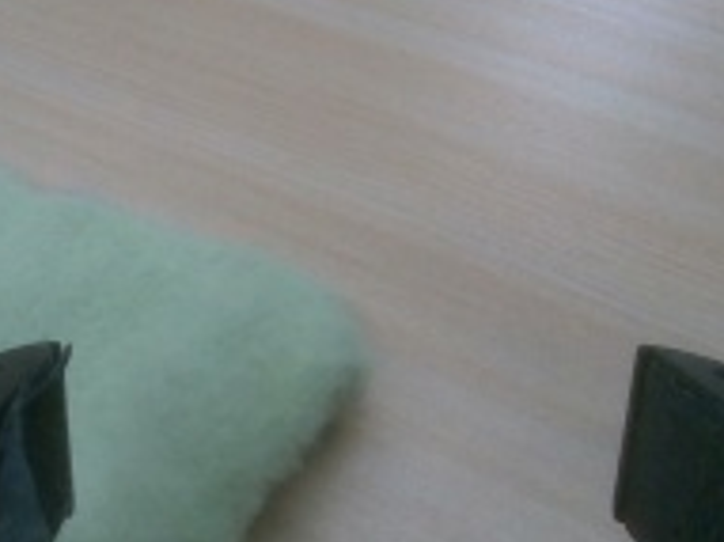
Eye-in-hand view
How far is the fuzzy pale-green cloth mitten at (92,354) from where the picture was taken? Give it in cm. Approximately 15.1 cm
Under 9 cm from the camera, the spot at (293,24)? No
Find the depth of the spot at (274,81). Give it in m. Approximately 0.209 m
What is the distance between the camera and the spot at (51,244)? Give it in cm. Approximately 16.9 cm
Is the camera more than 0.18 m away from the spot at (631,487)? No
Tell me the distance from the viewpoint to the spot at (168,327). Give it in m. Approximately 0.154 m
